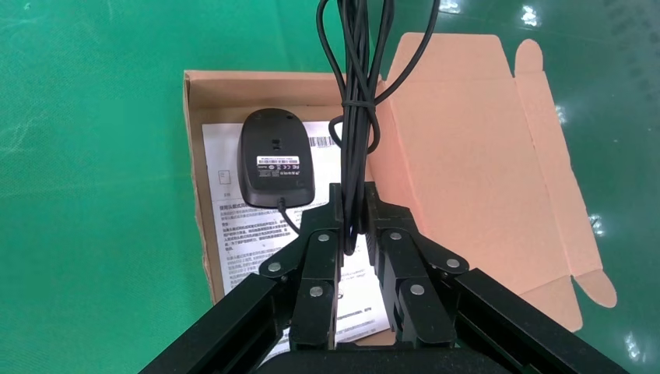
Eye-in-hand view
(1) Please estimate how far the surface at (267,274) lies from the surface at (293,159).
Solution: 0.191 m.
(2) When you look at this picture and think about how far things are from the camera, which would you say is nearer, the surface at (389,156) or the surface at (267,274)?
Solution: The surface at (267,274).
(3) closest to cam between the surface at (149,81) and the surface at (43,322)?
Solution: The surface at (43,322).
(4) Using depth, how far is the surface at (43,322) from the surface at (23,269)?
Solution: 0.037 m.
